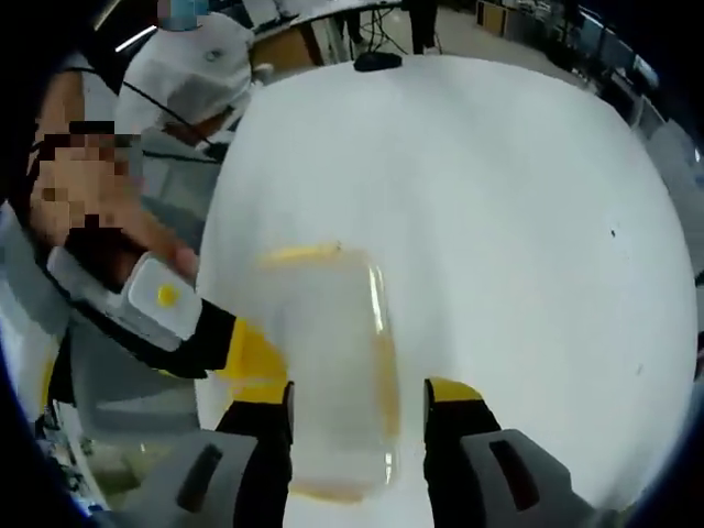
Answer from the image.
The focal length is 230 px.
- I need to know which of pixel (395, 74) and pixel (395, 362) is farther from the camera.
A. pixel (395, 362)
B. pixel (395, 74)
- B.
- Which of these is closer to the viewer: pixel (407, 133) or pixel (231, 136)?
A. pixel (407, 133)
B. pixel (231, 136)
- A.
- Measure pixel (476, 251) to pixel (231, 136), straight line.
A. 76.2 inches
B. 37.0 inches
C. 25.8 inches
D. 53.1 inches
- C.
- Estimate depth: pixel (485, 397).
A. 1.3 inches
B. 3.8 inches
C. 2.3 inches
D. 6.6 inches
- D.
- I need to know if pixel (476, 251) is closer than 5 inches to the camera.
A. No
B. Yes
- A.
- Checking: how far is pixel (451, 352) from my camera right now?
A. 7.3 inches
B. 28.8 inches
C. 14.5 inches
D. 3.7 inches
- A.
